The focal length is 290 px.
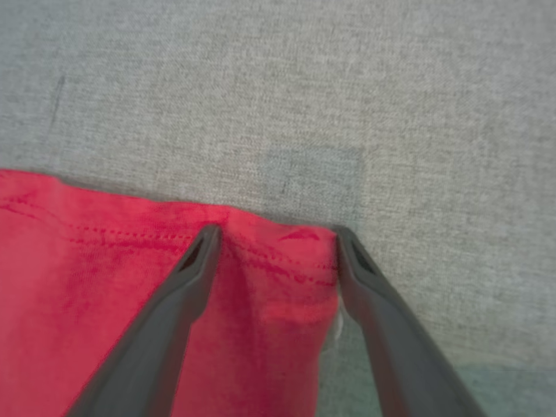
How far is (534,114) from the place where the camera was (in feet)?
0.348

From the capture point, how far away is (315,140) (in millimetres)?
118

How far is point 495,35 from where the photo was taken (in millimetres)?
109

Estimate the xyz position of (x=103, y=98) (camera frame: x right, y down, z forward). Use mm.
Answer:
(-81, -51, 127)

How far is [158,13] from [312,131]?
89 mm

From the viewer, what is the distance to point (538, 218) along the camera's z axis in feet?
0.351

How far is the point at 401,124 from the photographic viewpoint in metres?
0.114

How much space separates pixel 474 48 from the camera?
0.110 m

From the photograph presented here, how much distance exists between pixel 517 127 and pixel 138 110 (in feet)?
0.509

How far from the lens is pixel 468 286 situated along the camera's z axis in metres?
0.112

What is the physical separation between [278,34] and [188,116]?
2.03 inches

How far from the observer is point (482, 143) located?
11.0 centimetres

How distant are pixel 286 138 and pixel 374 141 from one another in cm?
3.5

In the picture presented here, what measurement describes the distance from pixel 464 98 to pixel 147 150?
0.434 ft

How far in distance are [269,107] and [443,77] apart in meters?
0.069

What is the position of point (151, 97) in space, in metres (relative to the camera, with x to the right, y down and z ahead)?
(-0.057, -0.050, 0.125)

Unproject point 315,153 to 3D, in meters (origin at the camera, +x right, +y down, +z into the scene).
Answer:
(0.015, -0.023, 0.118)

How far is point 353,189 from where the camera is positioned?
0.381 feet
